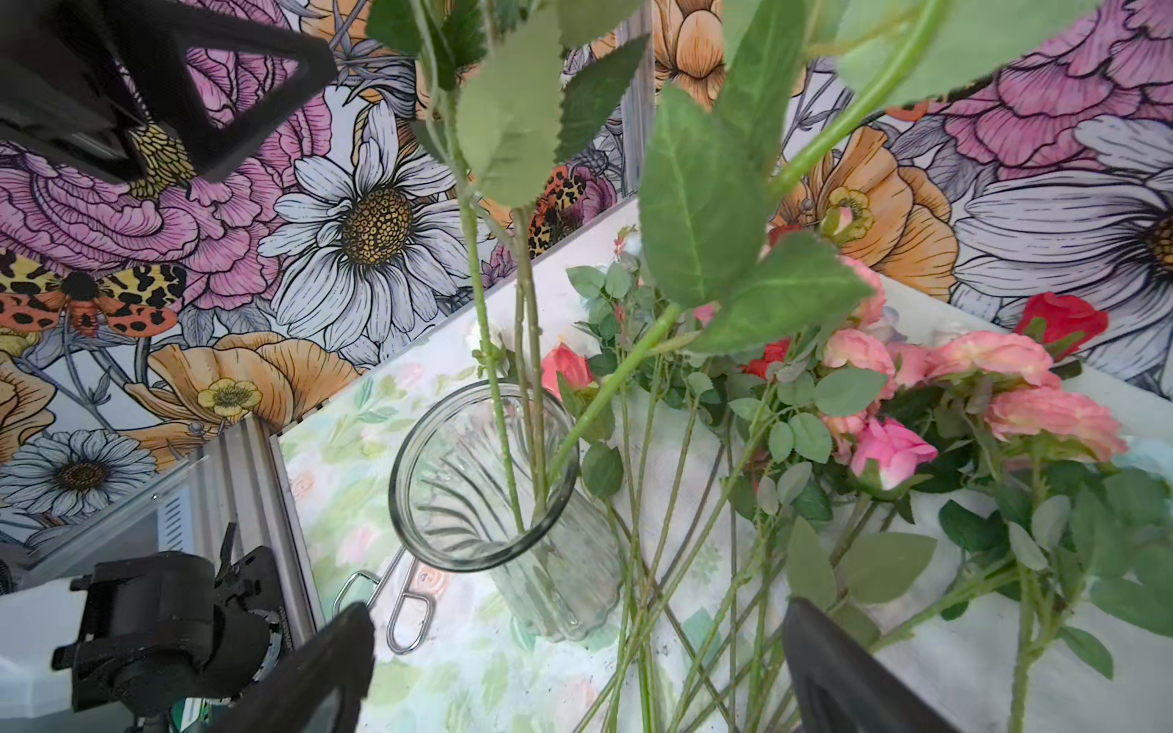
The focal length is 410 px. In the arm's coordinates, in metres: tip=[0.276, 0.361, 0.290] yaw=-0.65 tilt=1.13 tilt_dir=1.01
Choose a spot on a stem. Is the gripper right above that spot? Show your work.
Stem: at (906, 57)
Where the gripper would land: (649, 690)
Gap right in the image ≈ 0.078 m
Gap up in the image ≈ 0.079 m
Image right, in the arm's axes = (cos(yaw), sin(yaw)) = (cos(-0.65), sin(-0.65)) = (0.796, -0.605)
Image up, in the arm's axes = (-sin(yaw), cos(yaw)) = (0.605, 0.796)
Move = gap right × image right + gap up × image up = 0.078 × (0.796, -0.605) + 0.079 × (0.605, 0.796) = (0.110, 0.016) m
New position = tip + move = (0.276, 0.361) + (0.110, 0.016) = (0.386, 0.377) m
Length of the move = √(0.110² + 0.016²) = 0.111 m
Lined up (within 0.02 m)? 0.111 ≥ 0.02, so no
